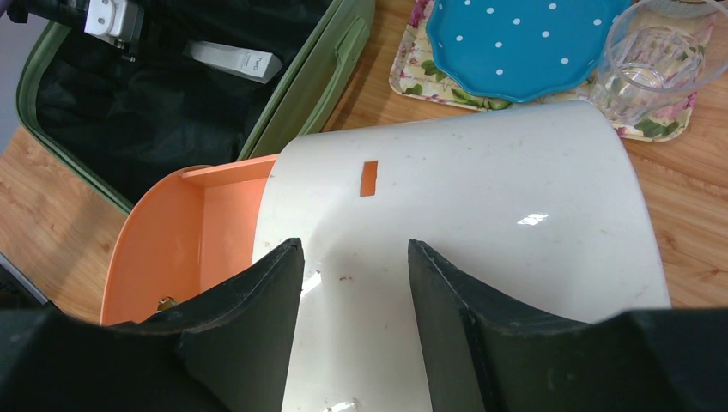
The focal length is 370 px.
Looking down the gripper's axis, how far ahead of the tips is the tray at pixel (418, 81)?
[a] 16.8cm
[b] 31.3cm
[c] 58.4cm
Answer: b
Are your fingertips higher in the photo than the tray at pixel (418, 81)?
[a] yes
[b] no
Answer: b
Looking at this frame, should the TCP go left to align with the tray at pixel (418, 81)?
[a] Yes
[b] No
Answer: b
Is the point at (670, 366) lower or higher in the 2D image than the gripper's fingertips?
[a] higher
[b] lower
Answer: b
